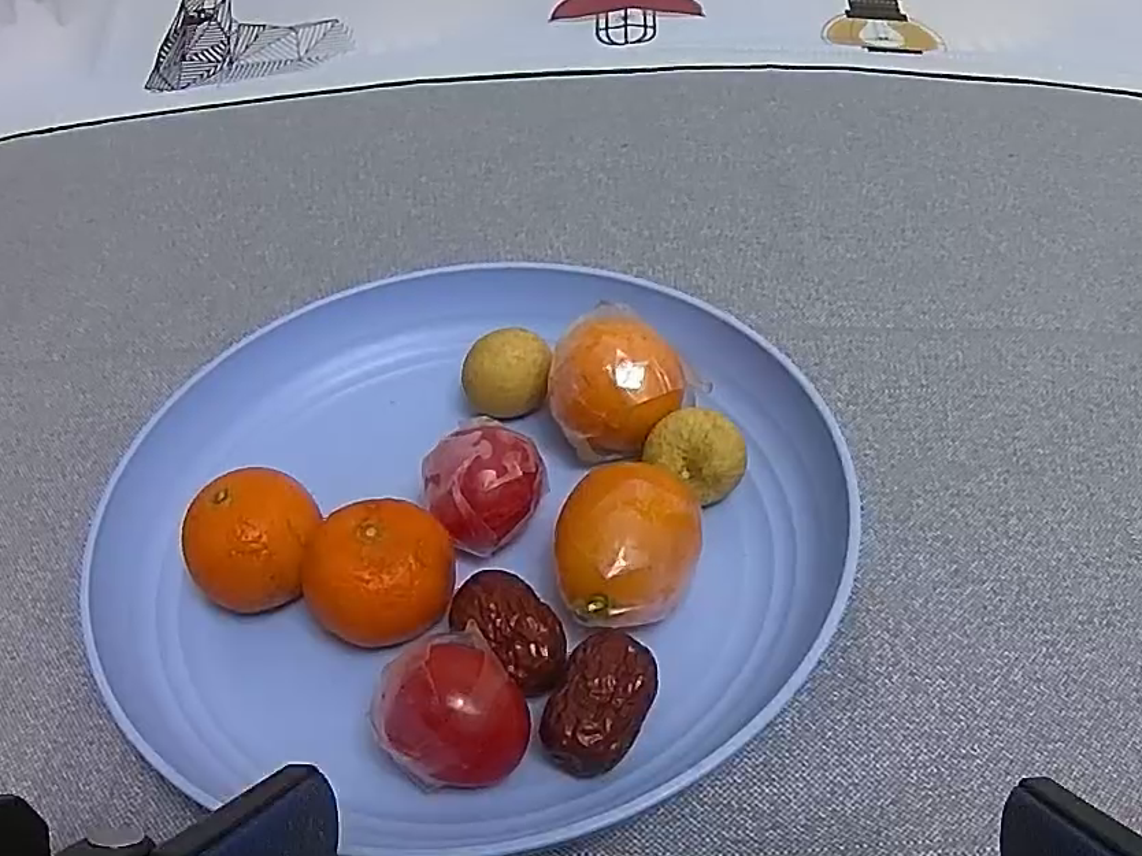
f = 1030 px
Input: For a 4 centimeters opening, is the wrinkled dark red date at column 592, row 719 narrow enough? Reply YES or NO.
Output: YES
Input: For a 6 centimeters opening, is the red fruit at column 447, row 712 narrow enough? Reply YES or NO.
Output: YES
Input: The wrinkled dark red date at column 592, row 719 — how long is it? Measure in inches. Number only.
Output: 1.3
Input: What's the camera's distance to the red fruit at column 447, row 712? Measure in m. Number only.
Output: 0.209
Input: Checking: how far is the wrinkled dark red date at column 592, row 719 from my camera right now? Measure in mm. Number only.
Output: 217
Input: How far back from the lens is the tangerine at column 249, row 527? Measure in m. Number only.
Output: 0.240
